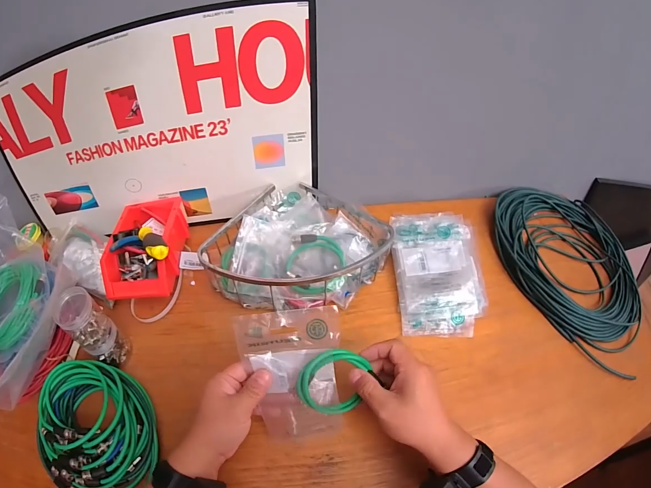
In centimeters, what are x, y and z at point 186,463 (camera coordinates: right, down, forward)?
(-14.3, 22.9, 28.2)

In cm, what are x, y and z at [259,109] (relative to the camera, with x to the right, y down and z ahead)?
(-10.0, -20.7, 49.2)

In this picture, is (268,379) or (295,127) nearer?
(268,379)

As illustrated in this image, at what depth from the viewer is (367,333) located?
495 millimetres

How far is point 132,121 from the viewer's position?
0.453 meters

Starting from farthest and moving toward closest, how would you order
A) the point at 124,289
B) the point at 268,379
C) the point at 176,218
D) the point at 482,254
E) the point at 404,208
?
the point at 404,208 > the point at 482,254 > the point at 176,218 > the point at 124,289 > the point at 268,379

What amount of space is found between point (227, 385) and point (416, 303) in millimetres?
303

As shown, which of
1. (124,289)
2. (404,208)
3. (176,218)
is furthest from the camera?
(404,208)

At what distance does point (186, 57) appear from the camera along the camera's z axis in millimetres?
406

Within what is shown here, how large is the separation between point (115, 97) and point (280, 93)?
0.856 ft

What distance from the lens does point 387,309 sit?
1.724 ft

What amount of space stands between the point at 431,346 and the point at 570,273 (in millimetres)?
371

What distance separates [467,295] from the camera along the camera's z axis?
507 millimetres

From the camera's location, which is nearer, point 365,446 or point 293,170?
point 365,446

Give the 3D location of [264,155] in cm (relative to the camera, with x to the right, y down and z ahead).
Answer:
(-10.1, -14.9, 55.4)

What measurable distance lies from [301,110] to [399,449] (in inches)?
20.13

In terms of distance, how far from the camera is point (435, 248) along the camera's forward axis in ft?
1.835

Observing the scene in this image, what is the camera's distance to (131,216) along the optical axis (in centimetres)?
56.0

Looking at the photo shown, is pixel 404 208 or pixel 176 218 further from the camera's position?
pixel 404 208

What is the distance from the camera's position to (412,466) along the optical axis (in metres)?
0.368

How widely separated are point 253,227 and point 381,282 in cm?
22.5

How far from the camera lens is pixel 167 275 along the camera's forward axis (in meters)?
0.482

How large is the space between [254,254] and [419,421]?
0.340 metres
